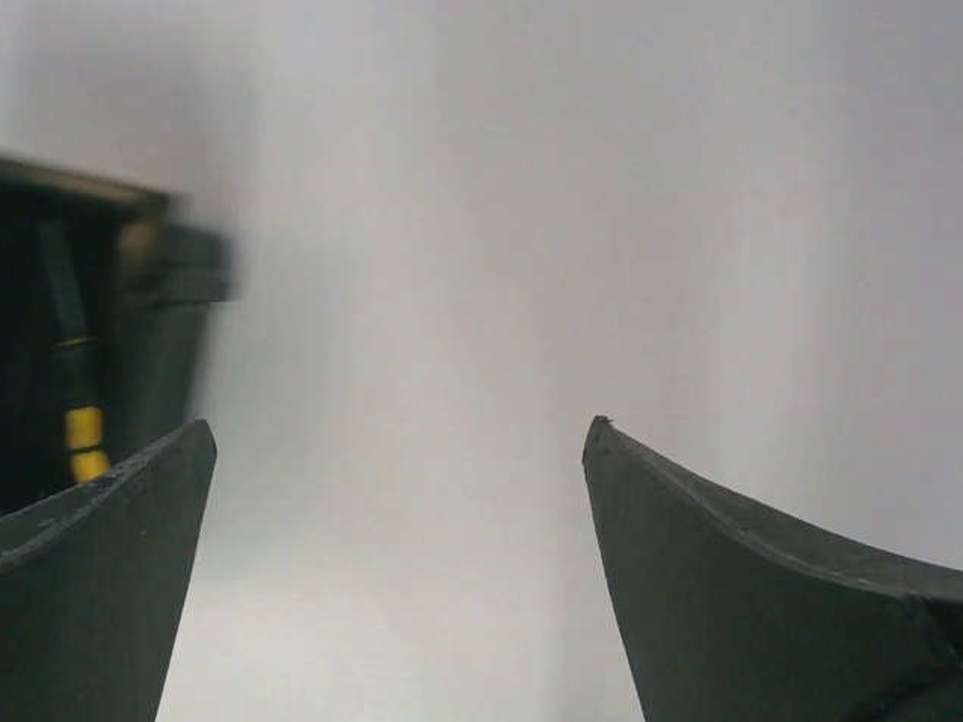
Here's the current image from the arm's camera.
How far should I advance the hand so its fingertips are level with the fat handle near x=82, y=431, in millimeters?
95
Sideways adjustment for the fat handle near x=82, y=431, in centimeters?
15.8 left
